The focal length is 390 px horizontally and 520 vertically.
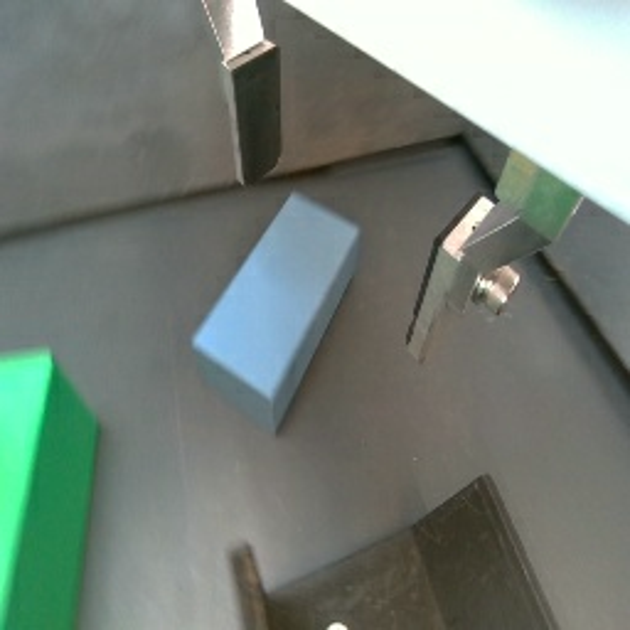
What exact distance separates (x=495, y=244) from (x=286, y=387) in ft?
0.395

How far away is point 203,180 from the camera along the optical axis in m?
0.282

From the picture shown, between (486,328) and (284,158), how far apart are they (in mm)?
169

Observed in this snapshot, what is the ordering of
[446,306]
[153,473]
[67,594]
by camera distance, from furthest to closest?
1. [153,473]
2. [67,594]
3. [446,306]

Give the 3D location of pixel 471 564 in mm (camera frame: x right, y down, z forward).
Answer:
(67, 76, 157)

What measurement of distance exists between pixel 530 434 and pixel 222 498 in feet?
0.544

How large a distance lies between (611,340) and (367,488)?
162 millimetres

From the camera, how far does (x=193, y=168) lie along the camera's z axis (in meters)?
0.279

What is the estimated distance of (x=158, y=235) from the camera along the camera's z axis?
27.0 centimetres

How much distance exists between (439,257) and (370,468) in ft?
0.367

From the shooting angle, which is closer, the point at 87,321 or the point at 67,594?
the point at 67,594

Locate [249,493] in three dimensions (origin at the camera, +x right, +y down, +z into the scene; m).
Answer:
(-0.029, 0.066, 0.191)

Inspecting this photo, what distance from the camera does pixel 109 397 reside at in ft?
0.698

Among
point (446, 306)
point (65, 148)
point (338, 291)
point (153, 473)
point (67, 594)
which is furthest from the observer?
point (65, 148)

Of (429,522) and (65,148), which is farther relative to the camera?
(65,148)

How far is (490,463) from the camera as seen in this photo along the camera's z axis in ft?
0.659

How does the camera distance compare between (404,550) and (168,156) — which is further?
(168,156)

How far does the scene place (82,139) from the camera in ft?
0.854

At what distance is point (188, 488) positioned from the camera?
0.628ft

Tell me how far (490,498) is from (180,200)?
24.6 centimetres

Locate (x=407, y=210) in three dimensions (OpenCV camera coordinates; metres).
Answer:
(0.075, -0.060, 0.289)

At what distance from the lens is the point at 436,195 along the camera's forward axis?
298 millimetres

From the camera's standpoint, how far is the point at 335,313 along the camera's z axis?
0.243 m
